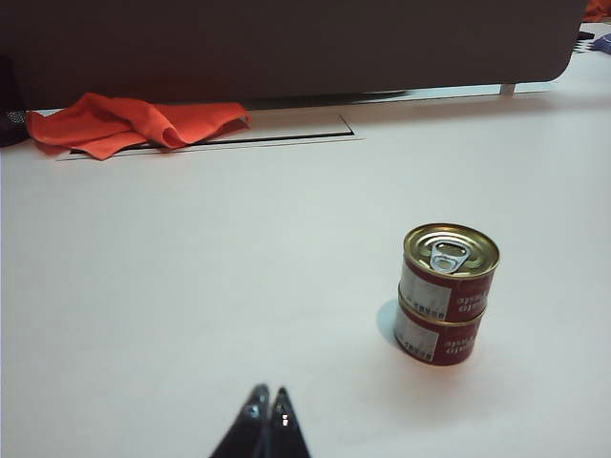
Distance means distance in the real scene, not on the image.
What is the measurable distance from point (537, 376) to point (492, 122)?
1.579 feet

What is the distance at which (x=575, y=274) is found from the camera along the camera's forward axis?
35.3 cm

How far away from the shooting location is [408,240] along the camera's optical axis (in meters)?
0.260

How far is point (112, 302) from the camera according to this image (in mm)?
326

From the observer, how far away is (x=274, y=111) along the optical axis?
2.310ft

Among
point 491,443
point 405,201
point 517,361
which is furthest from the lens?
point 405,201

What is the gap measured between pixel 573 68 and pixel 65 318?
3.459 feet

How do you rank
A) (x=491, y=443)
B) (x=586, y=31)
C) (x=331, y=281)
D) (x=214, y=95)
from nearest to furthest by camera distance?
(x=491, y=443), (x=331, y=281), (x=214, y=95), (x=586, y=31)

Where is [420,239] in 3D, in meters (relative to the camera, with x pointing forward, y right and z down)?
(0.259, 0.064, 0.006)

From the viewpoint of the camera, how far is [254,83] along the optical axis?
2.217 feet

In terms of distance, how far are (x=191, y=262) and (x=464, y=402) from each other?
234 millimetres

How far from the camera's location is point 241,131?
62.8 centimetres

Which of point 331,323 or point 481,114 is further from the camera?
point 481,114

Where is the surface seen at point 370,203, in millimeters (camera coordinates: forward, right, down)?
(450, 60, -28)

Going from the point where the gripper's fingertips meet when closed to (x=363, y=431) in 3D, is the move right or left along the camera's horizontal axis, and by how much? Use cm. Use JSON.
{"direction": "right", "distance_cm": 3.6}

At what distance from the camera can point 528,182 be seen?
0.490 meters

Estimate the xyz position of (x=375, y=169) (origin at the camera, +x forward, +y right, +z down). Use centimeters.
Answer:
(52.0, 7.5, -7.3)

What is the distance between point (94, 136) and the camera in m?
0.588

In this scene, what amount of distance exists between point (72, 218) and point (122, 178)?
88 millimetres

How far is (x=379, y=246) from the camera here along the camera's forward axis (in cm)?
38.7

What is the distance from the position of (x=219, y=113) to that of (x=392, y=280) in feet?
1.326

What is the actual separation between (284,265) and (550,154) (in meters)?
0.399

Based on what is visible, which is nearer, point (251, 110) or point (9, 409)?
point (9, 409)

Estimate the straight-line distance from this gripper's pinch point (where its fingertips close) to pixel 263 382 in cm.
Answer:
18.1

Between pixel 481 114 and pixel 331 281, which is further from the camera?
pixel 481 114

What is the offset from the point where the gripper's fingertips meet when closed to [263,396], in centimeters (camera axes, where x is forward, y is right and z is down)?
(16.3, -2.1, 6.1)

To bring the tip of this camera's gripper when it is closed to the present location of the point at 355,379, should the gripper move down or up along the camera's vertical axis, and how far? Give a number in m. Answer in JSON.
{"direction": "down", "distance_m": 0.054}
